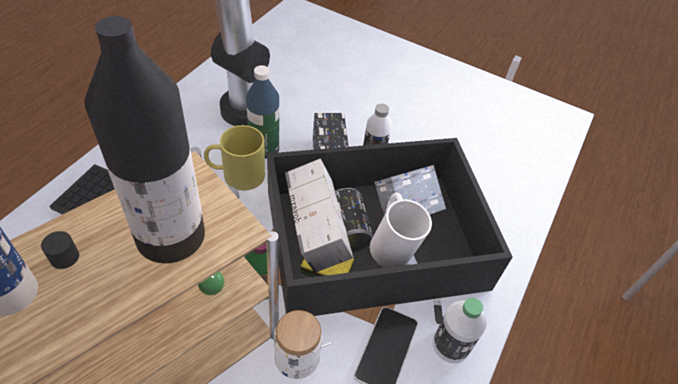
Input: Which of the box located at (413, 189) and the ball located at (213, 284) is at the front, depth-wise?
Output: ball
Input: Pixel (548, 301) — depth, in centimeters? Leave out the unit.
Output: 209.2
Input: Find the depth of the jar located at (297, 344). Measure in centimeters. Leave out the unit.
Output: 82.5
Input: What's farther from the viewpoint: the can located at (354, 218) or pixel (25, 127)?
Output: pixel (25, 127)
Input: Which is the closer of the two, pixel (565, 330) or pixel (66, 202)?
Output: pixel (66, 202)
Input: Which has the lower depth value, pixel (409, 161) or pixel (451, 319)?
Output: pixel (451, 319)
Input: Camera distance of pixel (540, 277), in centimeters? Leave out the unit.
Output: 216.1
